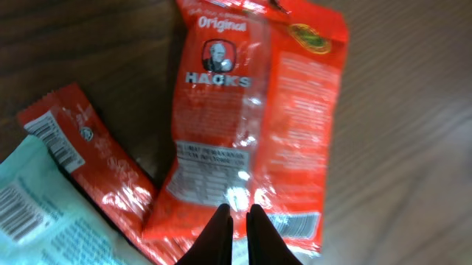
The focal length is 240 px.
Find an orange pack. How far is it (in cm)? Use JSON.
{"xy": [266, 50], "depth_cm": 12.3}
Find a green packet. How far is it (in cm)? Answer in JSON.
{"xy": [56, 232], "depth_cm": 11.5}
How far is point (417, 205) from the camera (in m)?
0.198
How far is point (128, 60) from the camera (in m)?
0.139
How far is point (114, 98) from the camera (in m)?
0.139
